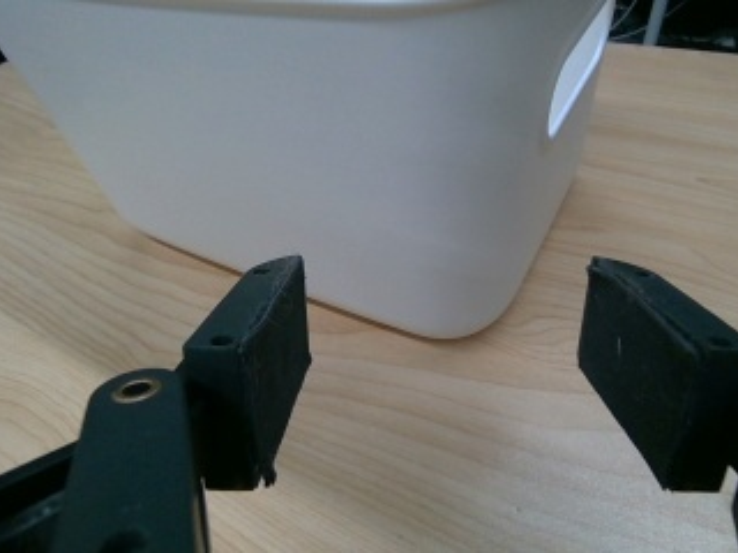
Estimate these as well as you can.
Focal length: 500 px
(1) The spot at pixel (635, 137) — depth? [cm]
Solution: 31.5 cm.
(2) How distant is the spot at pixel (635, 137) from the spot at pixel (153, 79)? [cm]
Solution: 28.5 cm.
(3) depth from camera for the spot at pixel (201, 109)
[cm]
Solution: 17.6 cm.
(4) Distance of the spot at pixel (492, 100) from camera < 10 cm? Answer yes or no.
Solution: No.
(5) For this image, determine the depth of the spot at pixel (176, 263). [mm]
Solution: 295 mm.
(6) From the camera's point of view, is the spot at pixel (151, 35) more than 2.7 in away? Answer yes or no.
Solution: Yes.
